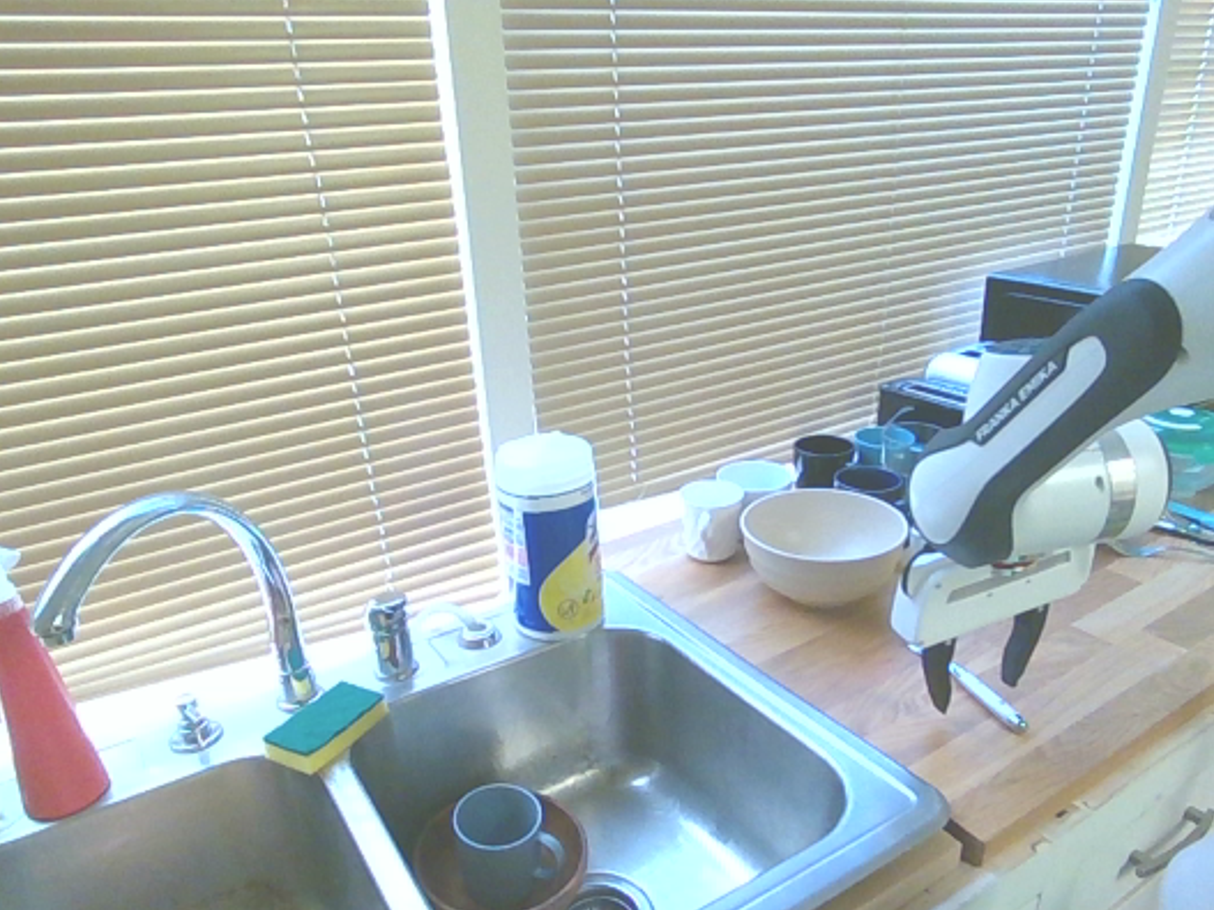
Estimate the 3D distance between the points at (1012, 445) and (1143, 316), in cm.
11.4
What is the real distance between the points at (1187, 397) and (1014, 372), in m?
0.20
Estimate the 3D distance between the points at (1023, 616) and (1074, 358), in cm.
39.2
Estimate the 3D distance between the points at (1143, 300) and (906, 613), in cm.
35.8
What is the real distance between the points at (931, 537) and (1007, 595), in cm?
20.0
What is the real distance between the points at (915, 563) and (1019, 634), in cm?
17.6
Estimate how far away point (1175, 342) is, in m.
0.47
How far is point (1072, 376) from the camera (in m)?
0.52
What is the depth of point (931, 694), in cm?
84.9
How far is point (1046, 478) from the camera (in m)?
0.57
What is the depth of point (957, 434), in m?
0.62
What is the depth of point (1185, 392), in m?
0.49
